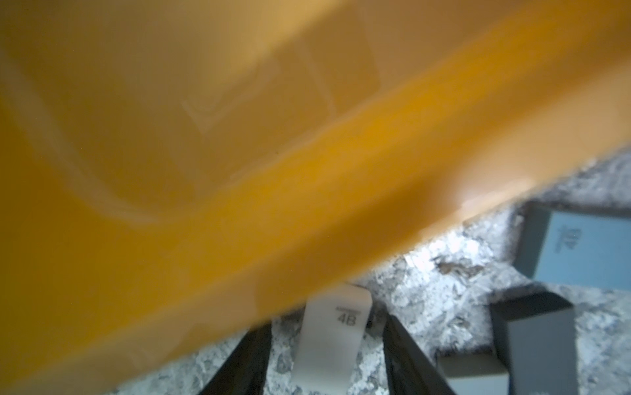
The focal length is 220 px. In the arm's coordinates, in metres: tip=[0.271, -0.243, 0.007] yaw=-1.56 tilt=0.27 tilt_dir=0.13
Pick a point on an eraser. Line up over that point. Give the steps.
Eraser: pixel (324, 349)
Spot straight below the gripper: (322, 326)
Gap right in the picture ≈ 0.001 m
Gap up in the picture ≈ -0.003 m
Picture right, in the arm's axes = (cos(yaw), sin(yaw)) = (cos(-1.56), sin(-1.56)) = (0.011, -1.000)
Picture up, in the arm's axes = (-sin(yaw), cos(yaw)) = (1.000, 0.011)
Move = gap right × picture right + gap up × picture up = 0.001 × (0.011, -1.000) + (-0.003) × (1.000, 0.011) = (-0.003, -0.001) m
Goal = tip + move = (0.271, -0.243) + (-0.003, -0.001) = (0.268, -0.244) m
Distance to move = √((-0.003)² + (-0.001)²) = 0.003 m
Lined up before moving (within 0.02 m)? 0.003 < 0.02, so yes
